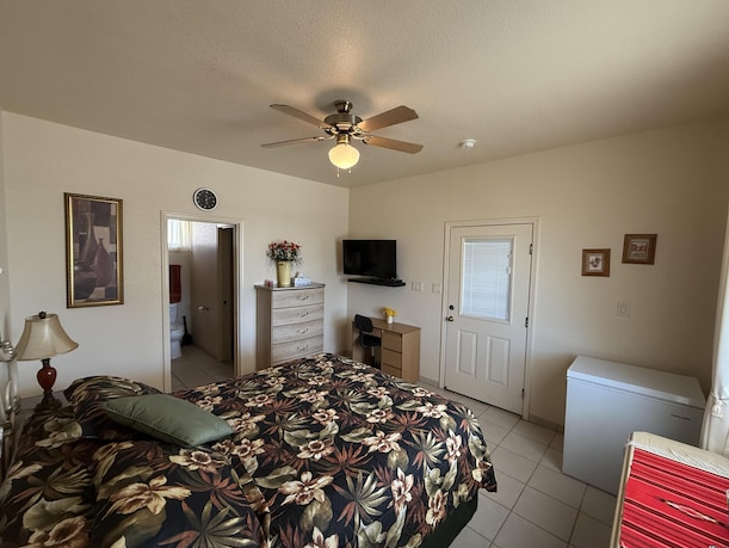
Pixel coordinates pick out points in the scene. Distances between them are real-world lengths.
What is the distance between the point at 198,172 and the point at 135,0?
2.16 m

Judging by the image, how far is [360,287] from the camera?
462 centimetres

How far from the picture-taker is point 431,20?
130 cm

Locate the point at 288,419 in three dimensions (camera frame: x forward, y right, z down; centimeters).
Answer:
(172, -43, 82)

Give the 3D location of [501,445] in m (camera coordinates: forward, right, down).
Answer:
(2.71, 1.22, 1.52)

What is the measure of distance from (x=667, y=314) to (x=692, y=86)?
1.59 metres

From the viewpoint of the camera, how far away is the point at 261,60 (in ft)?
5.20

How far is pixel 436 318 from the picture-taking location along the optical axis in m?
3.79

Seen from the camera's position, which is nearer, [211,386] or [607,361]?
[211,386]

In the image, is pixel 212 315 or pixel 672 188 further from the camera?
pixel 212 315

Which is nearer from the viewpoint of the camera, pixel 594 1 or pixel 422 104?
pixel 594 1

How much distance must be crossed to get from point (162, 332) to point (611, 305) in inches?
164

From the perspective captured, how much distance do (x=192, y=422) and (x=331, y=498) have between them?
668 mm

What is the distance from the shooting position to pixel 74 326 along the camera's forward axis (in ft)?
8.51

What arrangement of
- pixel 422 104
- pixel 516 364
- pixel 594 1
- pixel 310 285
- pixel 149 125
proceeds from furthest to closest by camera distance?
pixel 310 285, pixel 516 364, pixel 149 125, pixel 422 104, pixel 594 1

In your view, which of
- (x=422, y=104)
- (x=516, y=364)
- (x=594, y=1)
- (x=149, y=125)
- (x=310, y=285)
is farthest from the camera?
(x=310, y=285)

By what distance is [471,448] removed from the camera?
1.81 m

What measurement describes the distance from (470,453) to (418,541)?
55 cm

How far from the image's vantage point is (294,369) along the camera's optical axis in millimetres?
2452

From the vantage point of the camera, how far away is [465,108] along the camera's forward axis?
2062mm

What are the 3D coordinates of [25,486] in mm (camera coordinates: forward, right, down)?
(1071, -1186, 743)

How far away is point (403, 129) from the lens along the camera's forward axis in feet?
7.95

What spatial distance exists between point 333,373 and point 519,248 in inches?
86.9
